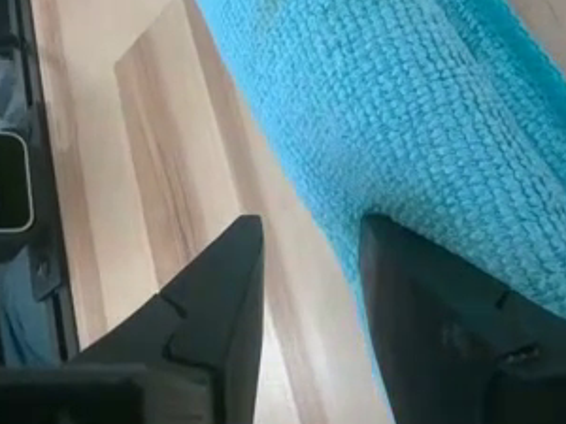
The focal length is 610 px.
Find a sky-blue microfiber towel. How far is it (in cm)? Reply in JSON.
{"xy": [429, 125], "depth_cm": 10.1}
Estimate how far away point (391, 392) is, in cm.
9.1
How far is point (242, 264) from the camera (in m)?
0.082
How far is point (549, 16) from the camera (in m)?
0.119
